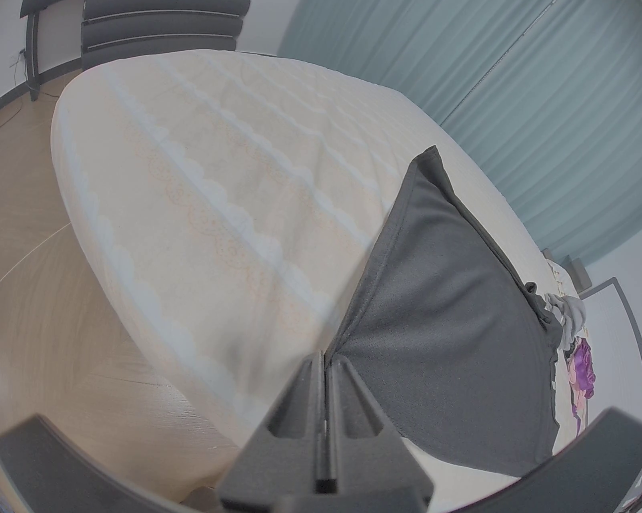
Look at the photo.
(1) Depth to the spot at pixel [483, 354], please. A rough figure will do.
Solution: Depth: 17 centimeters.
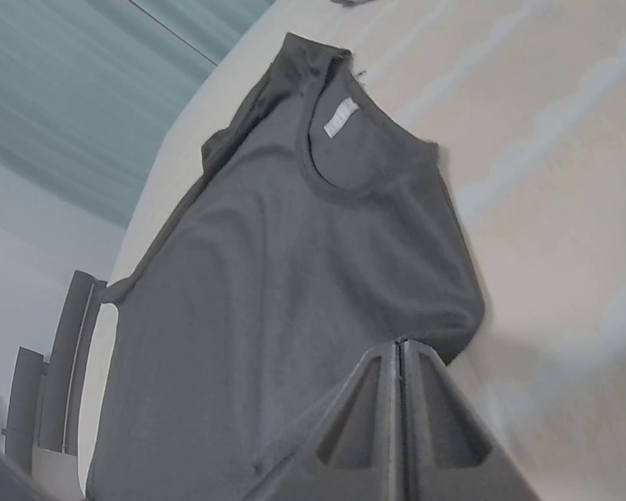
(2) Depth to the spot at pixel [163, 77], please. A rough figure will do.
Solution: Depth: 148 centimeters.
